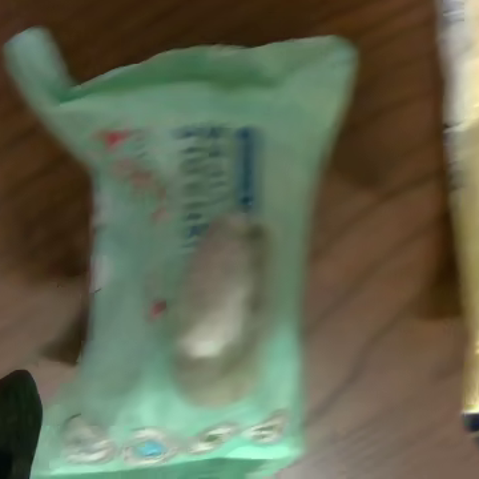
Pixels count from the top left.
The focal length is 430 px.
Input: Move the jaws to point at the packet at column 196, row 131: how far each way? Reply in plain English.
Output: It needs 0.01 m to the left and 0.05 m up.
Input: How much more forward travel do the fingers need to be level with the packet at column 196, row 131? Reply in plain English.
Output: The packet at column 196, row 131: 0.04 m.
